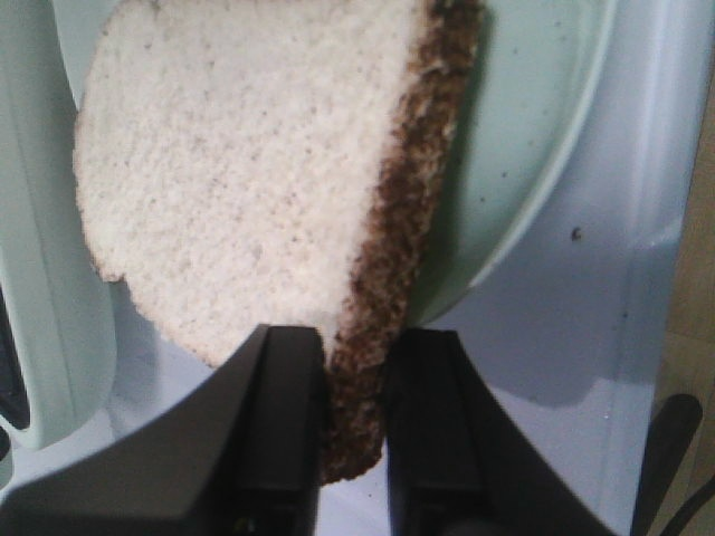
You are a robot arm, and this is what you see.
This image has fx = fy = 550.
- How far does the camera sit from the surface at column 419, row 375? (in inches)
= 3.8
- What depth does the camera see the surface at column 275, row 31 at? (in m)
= 0.128
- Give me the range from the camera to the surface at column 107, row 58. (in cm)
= 17.9
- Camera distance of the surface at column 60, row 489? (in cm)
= 6.3
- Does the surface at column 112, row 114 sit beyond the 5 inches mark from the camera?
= yes
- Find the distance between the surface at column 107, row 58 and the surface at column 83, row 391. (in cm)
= 13.8
